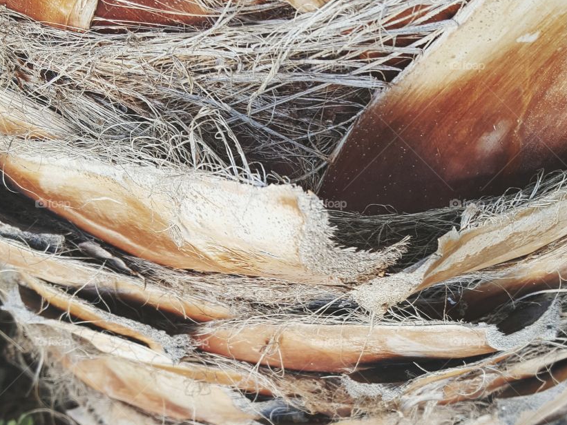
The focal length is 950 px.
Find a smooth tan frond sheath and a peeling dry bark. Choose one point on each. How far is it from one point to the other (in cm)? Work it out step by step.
Smooth tan frond sheath: at (353, 342), depth ≈ 42.8 cm
Peeling dry bark: at (192, 219), depth ≈ 37.3 cm
Offset across the image ≈ 8.2 cm
Depth offset = 42.8 - 37.3 = 5.5 cm
Distance = √(offset across the image² + depth offset²) = √(8.2² + 5.5²) = 9.9 cm
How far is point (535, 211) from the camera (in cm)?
37.4
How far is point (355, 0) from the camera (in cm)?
34.8
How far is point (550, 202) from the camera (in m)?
0.37
